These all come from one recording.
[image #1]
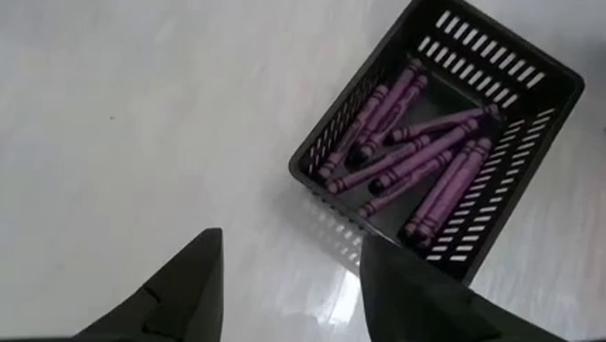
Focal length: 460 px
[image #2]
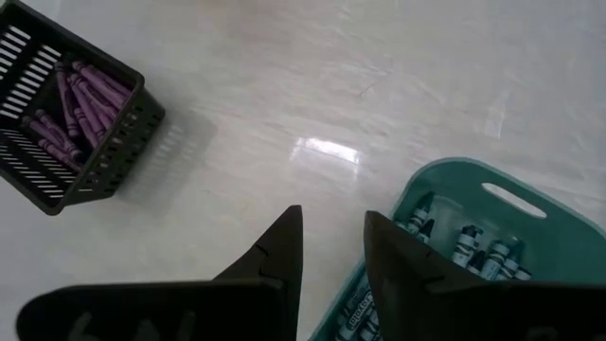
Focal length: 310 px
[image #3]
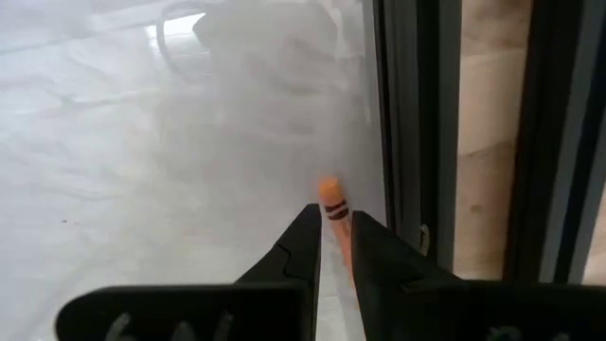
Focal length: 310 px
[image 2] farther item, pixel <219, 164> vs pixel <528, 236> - pixel <219, 164>
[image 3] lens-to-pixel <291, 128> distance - 113 millimetres
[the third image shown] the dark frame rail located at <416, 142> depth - 104 millimetres
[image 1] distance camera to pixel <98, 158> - 288 millimetres
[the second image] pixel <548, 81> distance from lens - 212 millimetres
